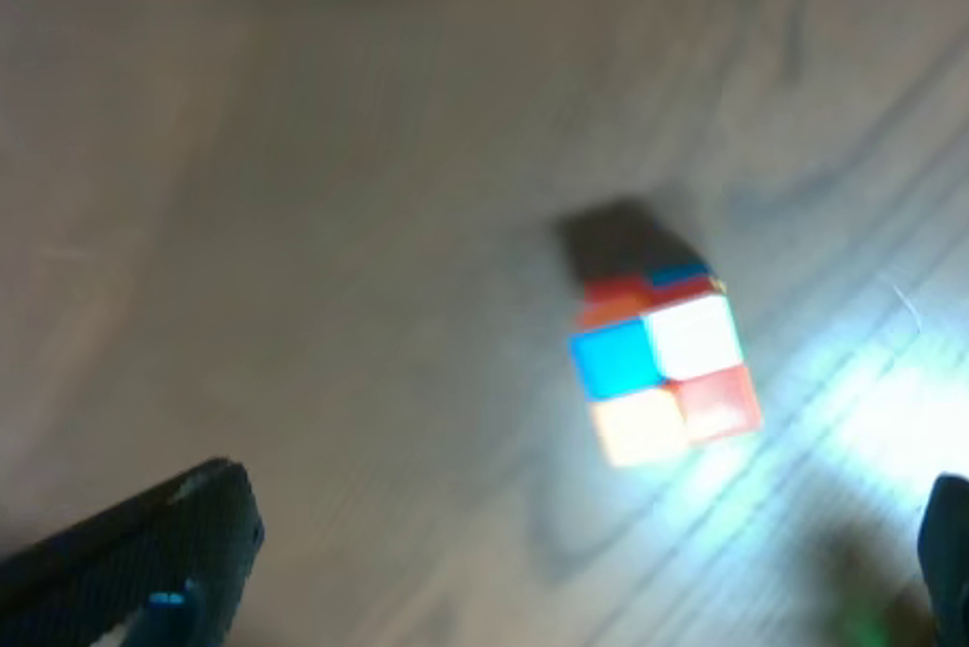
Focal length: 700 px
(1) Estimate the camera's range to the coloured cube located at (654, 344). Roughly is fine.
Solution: About 23cm from the camera.
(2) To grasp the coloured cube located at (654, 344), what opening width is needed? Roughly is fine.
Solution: Probably around 5cm.
